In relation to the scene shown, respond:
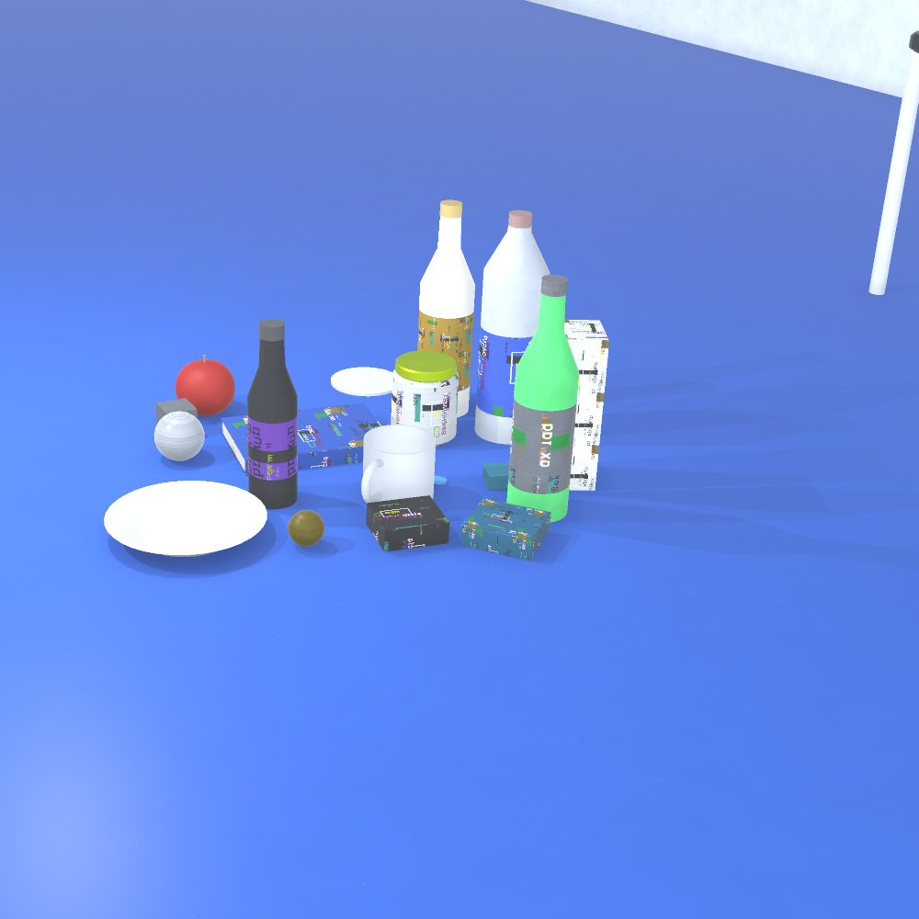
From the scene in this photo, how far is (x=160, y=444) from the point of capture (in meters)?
1.894

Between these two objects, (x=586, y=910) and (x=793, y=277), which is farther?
(x=793, y=277)

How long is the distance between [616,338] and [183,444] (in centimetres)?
82.3

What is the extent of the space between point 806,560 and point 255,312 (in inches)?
42.56

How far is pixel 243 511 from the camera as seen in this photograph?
5.829ft

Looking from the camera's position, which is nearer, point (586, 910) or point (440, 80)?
point (586, 910)

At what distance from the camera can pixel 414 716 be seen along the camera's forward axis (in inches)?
56.52

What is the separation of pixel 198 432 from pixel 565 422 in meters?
0.482

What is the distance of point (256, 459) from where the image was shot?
1.790 meters

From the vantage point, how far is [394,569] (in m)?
1.694

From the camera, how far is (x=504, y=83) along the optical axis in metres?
4.300

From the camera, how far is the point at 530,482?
1792 mm

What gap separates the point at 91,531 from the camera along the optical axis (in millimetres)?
1741

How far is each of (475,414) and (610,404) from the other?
23.0 centimetres

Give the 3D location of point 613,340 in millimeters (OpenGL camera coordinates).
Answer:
(250, 193, -2406)

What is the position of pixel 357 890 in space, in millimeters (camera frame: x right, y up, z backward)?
(-83, -353, -1212)

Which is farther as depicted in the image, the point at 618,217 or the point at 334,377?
the point at 618,217
